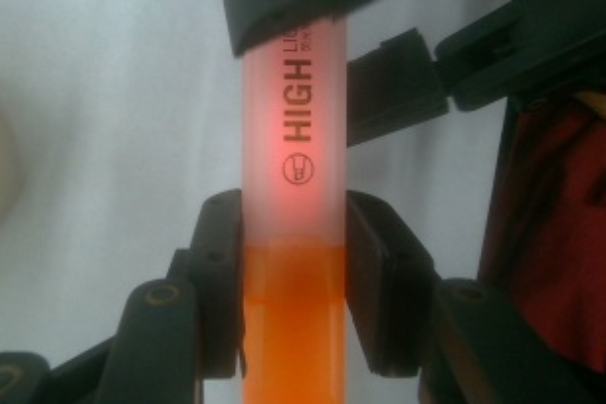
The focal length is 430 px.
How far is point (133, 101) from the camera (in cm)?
16.3
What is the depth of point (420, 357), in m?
0.07
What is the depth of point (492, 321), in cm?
6.2
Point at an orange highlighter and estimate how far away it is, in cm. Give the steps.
Position in the image: (294, 66)
Opposite edges: (244, 218), (343, 218)
Span in the image = 343 - 244 = 99 px
True span ≈ 1.9 cm
Distance = focal length × true span / span in the image = 430 × 1.9 / 99 = 8.3 cm
